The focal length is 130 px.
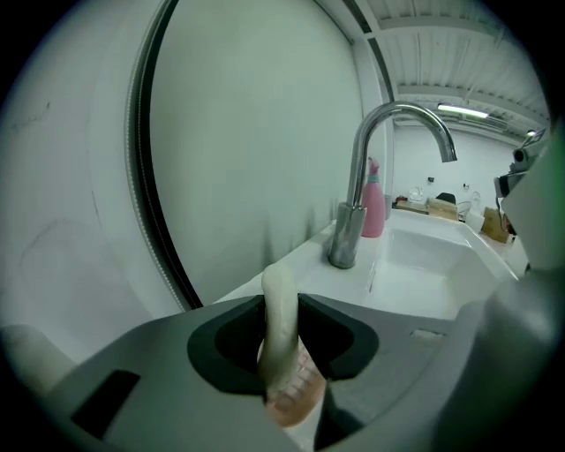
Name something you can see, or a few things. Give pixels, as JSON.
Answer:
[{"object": "pink ridged soap dish", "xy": [297, 395]}]

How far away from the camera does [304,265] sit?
211 millimetres

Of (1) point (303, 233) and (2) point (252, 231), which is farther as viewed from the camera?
(1) point (303, 233)

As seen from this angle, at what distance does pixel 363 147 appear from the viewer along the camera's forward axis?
5.93 inches

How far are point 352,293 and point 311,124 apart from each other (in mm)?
513

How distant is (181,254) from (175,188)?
0.117 meters

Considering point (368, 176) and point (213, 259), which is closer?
point (213, 259)

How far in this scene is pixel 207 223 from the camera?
233 millimetres

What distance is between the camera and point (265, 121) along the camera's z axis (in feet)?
0.898

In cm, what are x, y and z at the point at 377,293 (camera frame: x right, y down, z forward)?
(15.6, 11.1, 17.9)

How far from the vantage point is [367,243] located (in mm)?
306

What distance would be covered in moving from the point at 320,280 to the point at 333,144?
60.0 centimetres

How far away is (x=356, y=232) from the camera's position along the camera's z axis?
19.4cm

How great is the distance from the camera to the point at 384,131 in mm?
962

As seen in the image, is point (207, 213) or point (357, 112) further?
point (357, 112)

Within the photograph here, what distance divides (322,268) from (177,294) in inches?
10.77

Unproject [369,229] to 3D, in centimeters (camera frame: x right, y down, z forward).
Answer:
(22.7, 1.0, 31.3)

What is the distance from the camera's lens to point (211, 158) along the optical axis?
0.213 m
